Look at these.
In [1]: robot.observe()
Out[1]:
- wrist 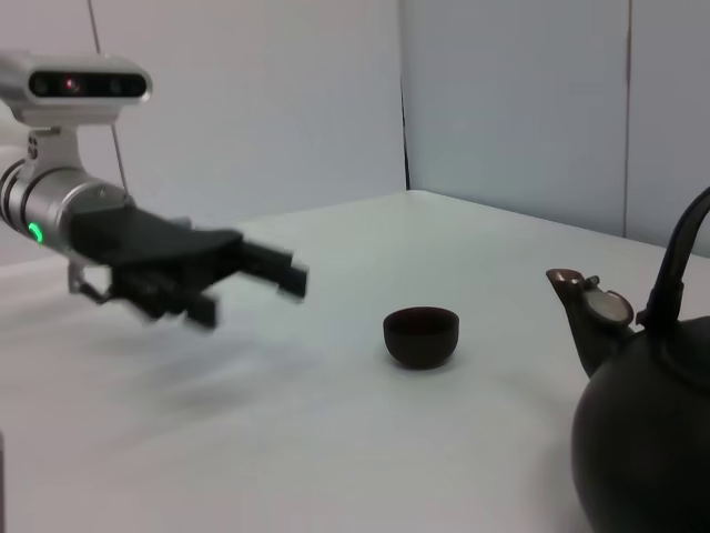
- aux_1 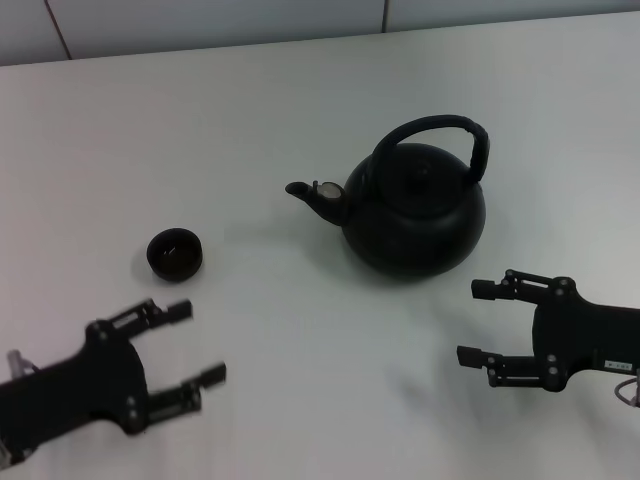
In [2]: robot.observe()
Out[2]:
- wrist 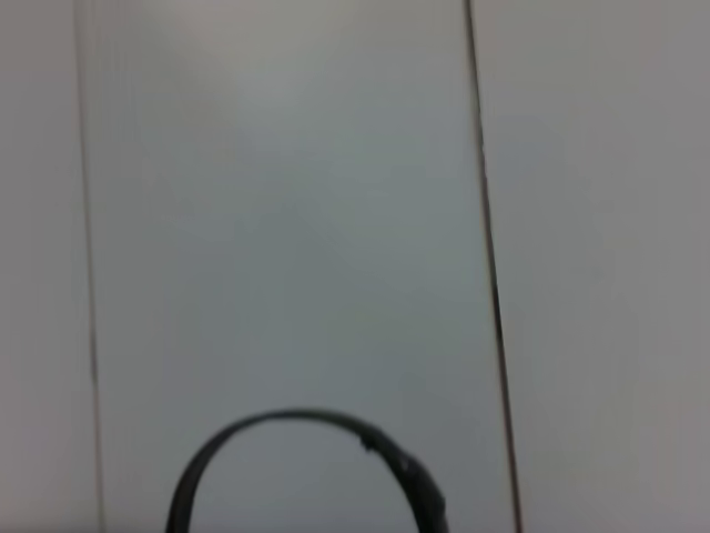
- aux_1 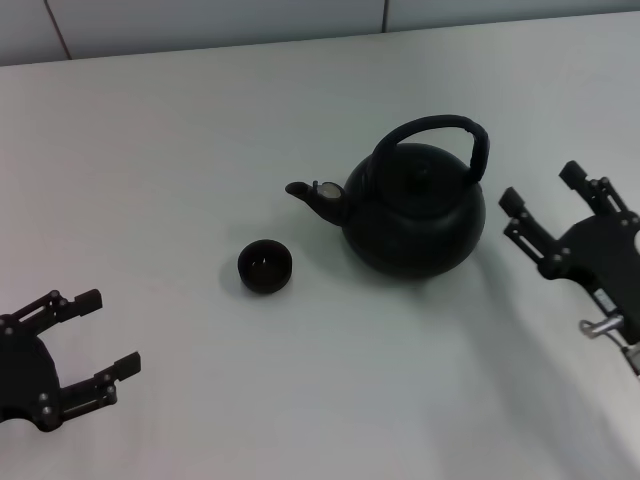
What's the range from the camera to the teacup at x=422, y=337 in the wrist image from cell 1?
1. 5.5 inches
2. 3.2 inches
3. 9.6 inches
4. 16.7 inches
4.
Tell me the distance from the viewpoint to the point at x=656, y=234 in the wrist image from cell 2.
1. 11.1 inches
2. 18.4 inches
2.
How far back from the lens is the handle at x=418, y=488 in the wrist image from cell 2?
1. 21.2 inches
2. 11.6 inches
1.
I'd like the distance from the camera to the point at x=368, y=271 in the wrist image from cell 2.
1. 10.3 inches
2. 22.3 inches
2.
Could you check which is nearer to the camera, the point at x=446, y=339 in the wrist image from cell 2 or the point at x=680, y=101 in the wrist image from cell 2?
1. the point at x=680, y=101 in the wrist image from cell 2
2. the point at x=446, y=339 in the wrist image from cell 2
1.
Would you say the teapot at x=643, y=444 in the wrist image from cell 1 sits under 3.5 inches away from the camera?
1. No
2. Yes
1.
